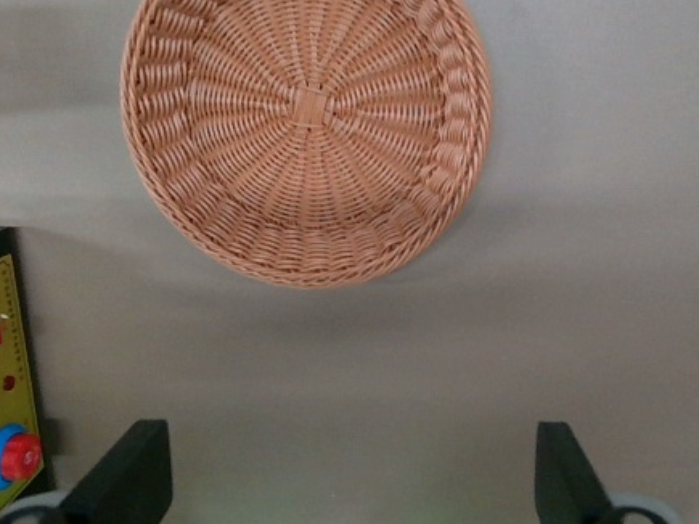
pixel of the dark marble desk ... not visible
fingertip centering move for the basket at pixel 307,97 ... 0.068 meters to the left / 0.104 meters up
